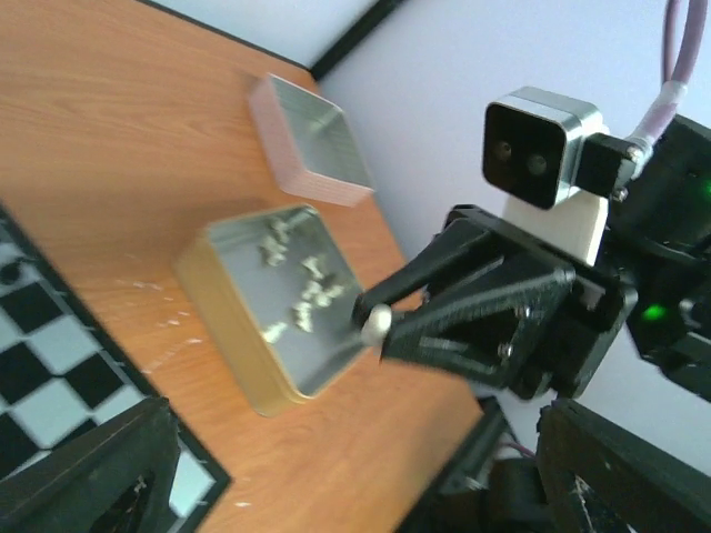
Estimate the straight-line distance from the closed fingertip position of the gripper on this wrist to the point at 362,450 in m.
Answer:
0.416

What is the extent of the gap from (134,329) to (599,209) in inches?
13.18

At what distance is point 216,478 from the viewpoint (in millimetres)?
325

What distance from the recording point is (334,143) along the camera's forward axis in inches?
29.21

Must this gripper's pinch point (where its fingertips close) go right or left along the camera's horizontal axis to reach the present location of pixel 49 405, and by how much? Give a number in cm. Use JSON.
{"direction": "left", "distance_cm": 19.0}

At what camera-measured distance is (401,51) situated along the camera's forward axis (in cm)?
80.8

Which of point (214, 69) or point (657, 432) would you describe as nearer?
point (214, 69)

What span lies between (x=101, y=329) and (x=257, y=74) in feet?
1.671

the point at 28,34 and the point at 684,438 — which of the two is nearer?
the point at 28,34

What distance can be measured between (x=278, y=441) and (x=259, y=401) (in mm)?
44

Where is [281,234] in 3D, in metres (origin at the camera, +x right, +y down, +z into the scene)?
(-0.085, -0.040, 0.526)

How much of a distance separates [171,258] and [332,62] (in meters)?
0.628

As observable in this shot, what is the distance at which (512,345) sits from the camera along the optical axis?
7.68 inches

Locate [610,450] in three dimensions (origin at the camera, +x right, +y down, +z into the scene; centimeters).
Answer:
(4.0, 2.8, 6.7)

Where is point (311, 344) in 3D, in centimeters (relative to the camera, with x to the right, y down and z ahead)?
(-4.5, 8.6, 48.8)

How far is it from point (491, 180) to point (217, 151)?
1.318 ft

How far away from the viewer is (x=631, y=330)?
0.267 meters

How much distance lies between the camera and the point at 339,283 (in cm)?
53.7

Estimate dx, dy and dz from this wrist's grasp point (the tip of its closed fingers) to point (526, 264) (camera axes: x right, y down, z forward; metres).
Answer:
(0.074, -0.036, 0.092)

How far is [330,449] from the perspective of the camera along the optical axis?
0.443m

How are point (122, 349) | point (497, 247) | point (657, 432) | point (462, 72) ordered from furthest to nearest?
point (462, 72) > point (657, 432) > point (122, 349) > point (497, 247)

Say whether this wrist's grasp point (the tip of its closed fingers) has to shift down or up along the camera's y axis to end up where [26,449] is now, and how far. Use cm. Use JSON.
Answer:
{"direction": "down", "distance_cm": 7.1}

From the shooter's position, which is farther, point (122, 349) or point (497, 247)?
point (122, 349)

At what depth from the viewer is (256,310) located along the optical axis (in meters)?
0.453

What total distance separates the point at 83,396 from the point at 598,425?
0.310m

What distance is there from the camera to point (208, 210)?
1.543 ft

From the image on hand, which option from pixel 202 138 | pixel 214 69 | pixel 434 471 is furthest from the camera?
pixel 214 69
